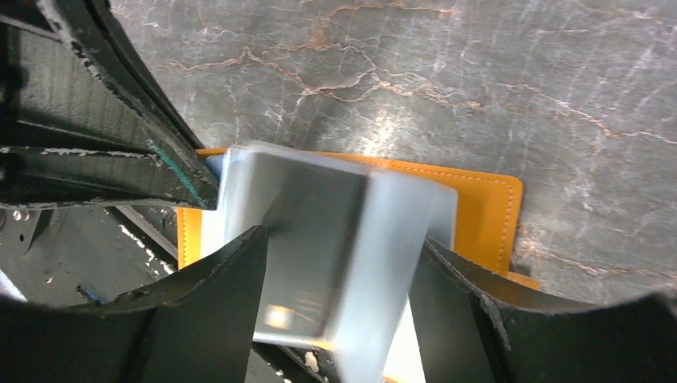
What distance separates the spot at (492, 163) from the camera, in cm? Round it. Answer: 15 centimeters.
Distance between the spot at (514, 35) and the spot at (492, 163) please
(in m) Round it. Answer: Estimated: 0.06 meters.
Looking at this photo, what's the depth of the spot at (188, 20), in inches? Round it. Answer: It's about 8 inches away.
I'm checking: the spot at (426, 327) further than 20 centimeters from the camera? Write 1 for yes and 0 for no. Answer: 0
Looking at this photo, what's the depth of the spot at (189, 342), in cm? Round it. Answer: About 7 centimeters from the camera.
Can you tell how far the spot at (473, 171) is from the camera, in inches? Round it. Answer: About 6 inches.
